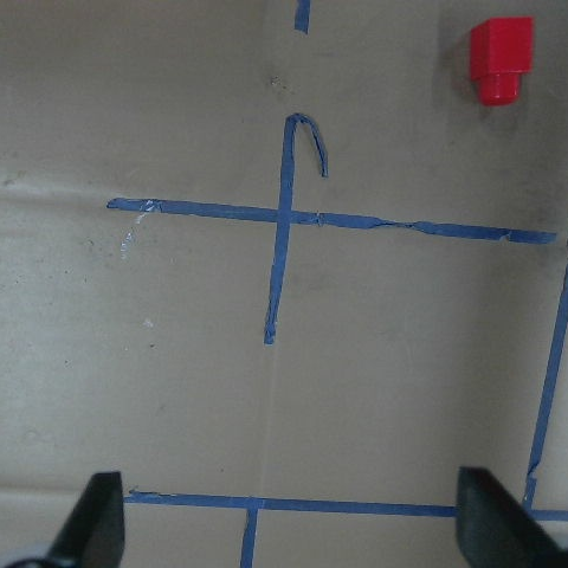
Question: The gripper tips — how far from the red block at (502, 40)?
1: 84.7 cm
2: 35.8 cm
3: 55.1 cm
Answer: 2

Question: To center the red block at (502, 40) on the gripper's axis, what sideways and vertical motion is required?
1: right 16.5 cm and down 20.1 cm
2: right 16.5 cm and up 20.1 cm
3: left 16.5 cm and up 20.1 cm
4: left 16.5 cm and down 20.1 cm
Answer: 2

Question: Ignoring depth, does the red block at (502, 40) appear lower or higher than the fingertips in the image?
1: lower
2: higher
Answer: 2

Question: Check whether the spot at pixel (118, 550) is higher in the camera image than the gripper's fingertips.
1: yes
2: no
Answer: 2

